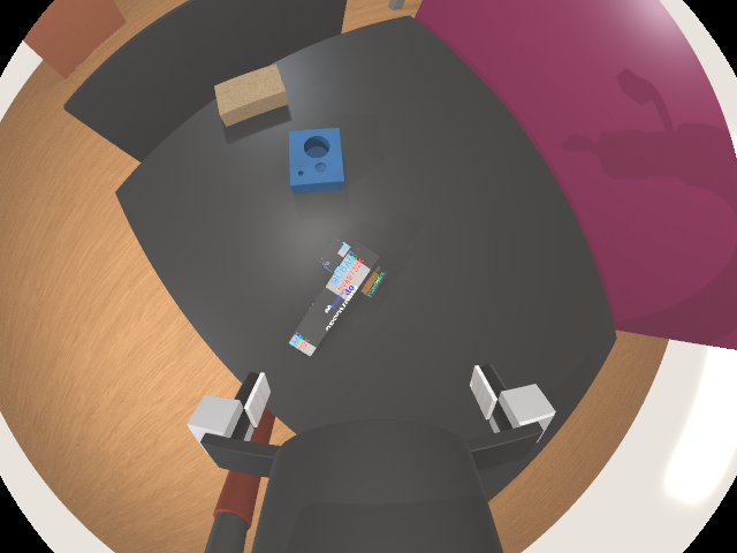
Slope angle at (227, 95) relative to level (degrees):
0
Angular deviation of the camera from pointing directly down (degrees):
11
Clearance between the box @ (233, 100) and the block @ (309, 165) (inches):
3.3
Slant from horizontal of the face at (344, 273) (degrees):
13
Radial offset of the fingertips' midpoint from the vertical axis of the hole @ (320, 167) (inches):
8.2
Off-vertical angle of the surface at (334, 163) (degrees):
90
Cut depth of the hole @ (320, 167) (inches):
0.2
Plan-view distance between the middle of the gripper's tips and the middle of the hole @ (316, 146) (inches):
9.6
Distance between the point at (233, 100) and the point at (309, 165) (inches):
7.5
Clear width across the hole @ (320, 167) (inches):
0.6
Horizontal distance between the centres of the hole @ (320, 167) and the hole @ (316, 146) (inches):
1.4
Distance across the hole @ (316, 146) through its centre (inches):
1.5
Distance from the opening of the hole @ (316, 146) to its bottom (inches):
1.4
